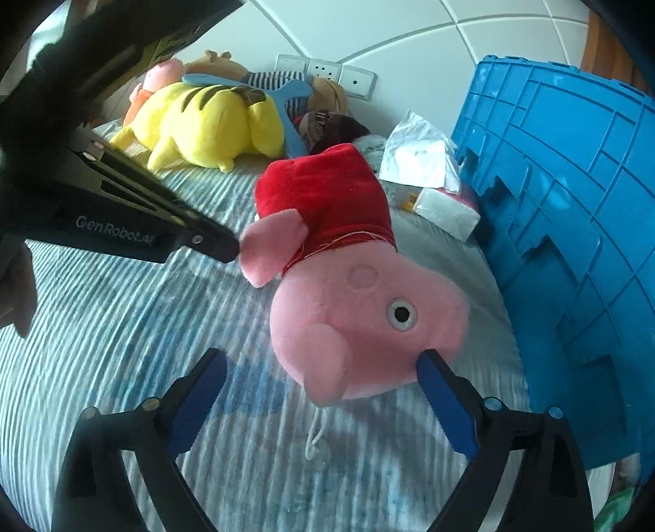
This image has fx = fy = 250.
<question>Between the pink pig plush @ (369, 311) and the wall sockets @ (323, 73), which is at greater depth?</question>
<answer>The wall sockets.</answer>
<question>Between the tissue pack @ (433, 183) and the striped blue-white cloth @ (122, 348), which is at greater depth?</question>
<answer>The tissue pack.</answer>
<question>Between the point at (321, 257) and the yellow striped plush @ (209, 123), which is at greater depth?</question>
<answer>The yellow striped plush @ (209, 123).</answer>
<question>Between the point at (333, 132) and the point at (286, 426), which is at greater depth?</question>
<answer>The point at (333, 132).</answer>
